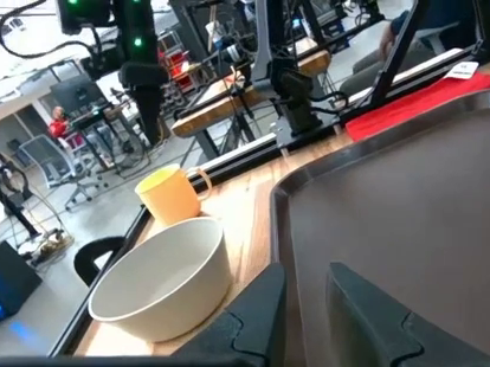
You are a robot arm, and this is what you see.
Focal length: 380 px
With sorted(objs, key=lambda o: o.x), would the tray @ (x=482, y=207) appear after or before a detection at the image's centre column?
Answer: After.
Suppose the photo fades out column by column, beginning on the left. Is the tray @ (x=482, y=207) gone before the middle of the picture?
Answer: No.
